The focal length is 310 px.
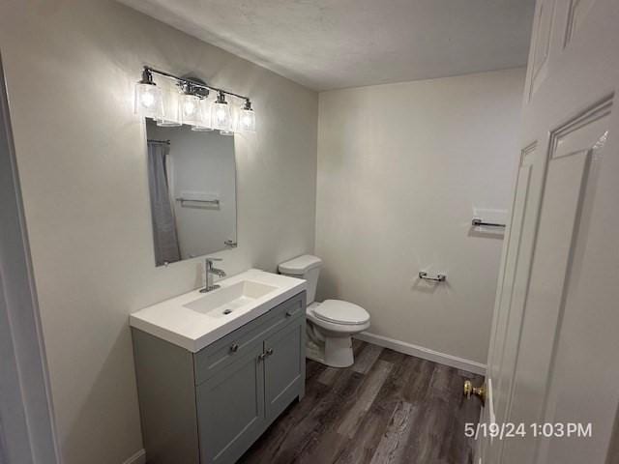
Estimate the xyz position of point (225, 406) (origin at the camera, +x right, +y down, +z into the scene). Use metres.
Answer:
(-0.42, 0.87, 1.55)

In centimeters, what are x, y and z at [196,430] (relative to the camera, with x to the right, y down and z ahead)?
(-51, 90, 141)

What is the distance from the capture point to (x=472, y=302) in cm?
244

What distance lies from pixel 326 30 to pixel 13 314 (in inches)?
69.1

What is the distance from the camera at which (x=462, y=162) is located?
2346mm

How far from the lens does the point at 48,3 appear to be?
1.15 metres

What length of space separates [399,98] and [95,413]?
2806mm

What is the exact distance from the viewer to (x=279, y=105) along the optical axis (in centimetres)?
238

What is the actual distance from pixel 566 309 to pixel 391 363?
2.52 meters

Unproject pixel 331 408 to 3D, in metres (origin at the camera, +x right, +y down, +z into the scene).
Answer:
(0.15, 1.20, 2.11)

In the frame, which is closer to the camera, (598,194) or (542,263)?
(598,194)

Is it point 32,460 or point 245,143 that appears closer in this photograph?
point 32,460

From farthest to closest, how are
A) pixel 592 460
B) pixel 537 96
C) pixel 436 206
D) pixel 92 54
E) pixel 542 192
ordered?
pixel 436 206
pixel 92 54
pixel 537 96
pixel 542 192
pixel 592 460

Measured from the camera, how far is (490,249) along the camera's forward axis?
2.32m

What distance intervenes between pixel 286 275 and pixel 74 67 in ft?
5.95

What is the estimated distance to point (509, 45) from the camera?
1.77 meters

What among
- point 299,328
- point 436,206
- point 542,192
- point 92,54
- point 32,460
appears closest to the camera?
point 32,460

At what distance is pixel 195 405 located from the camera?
139 cm

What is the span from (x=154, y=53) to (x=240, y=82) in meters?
0.59

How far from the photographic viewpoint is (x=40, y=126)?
46.2 inches

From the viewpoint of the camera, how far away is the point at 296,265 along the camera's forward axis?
8.50 feet

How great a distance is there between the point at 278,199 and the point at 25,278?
2.12 metres

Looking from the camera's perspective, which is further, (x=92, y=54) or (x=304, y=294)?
(x=304, y=294)
